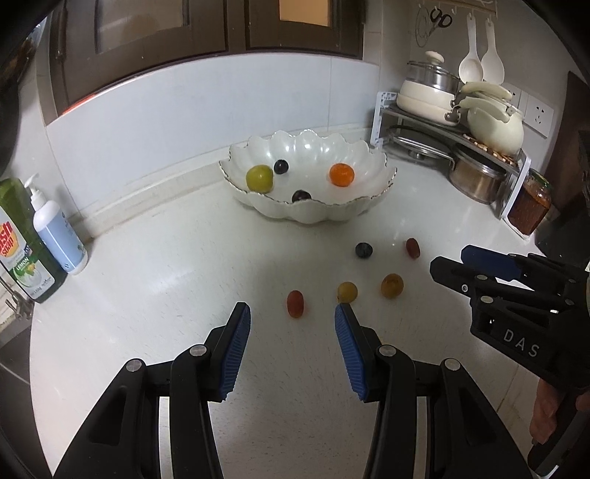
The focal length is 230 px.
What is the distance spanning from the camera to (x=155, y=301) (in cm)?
23.6

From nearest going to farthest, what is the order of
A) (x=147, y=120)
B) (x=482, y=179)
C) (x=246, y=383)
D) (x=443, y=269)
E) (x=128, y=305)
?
1. (x=443, y=269)
2. (x=246, y=383)
3. (x=128, y=305)
4. (x=147, y=120)
5. (x=482, y=179)

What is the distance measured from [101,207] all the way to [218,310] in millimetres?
325

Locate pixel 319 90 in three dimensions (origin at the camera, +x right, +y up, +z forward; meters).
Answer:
(0.060, 0.365, 0.422)

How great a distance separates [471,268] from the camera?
0.112 m

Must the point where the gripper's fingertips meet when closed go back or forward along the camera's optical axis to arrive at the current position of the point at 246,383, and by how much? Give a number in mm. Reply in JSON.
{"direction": "forward", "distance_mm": 49}

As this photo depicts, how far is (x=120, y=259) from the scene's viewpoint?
0.923 feet

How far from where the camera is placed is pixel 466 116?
0.363m

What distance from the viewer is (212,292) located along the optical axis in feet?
0.818

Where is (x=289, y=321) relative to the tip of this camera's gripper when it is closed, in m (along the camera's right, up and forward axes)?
(-0.003, -0.038, 0.095)

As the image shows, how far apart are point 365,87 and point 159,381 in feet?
2.242

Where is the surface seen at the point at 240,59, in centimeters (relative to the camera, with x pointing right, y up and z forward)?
(-9.5, 34.5, 29.3)

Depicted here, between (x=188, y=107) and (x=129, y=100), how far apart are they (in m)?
0.112

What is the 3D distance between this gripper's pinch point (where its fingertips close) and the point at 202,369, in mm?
70

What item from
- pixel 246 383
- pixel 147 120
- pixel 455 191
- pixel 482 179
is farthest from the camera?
pixel 455 191

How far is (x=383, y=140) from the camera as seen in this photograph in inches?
21.80

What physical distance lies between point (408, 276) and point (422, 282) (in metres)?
0.021

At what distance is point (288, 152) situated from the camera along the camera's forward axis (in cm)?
43.9

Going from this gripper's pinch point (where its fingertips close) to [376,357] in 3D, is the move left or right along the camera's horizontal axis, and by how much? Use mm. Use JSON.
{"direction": "right", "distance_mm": 31}

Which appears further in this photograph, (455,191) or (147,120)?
(455,191)

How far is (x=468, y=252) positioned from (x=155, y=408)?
22.3 cm

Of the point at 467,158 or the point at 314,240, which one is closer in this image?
the point at 314,240

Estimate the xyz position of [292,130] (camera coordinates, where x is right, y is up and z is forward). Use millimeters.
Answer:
(1, 271, 465)

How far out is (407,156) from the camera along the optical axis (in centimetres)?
54.7

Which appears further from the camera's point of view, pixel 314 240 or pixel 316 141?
pixel 316 141

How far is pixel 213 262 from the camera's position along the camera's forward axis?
28.1 centimetres

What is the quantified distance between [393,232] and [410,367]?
0.942 ft
